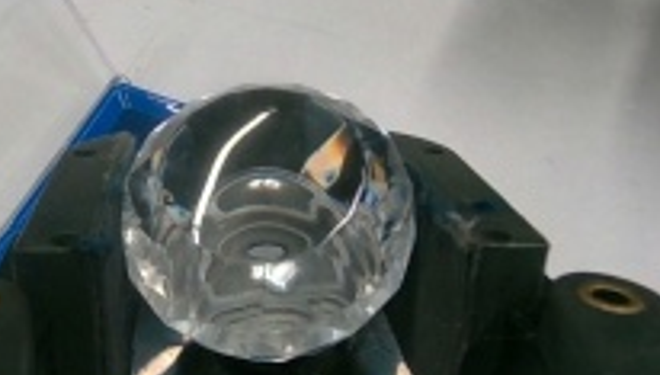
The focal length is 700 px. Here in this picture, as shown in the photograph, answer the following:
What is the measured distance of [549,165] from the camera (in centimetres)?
24.8

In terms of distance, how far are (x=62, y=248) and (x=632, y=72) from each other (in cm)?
24.8

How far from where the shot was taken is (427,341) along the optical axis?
3.70 inches

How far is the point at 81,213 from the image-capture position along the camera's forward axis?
84mm

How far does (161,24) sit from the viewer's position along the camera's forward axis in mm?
278

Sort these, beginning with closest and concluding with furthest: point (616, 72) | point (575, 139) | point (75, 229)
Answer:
point (75, 229)
point (575, 139)
point (616, 72)

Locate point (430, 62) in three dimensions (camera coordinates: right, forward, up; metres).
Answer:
(0.036, 0.274, 0.046)

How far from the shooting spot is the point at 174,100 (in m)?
0.23

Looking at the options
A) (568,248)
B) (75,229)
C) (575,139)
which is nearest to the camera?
(75,229)

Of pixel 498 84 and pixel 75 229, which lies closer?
pixel 75 229

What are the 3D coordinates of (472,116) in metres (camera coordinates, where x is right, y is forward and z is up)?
(0.049, 0.258, 0.024)

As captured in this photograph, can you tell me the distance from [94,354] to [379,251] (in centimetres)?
4.0

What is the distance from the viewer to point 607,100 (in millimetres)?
267

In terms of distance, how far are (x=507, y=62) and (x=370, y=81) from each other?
0.05m

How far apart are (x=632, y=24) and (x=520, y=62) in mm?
50

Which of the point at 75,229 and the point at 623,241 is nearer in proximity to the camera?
the point at 75,229

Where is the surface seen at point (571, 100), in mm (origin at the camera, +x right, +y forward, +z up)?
(84, 266, 30)

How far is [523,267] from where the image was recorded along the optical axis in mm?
84

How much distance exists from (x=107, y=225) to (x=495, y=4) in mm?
242

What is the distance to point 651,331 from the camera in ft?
0.25

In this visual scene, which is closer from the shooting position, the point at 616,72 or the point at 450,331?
the point at 450,331

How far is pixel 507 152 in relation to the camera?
9.85 inches

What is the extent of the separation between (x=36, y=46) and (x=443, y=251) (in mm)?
229
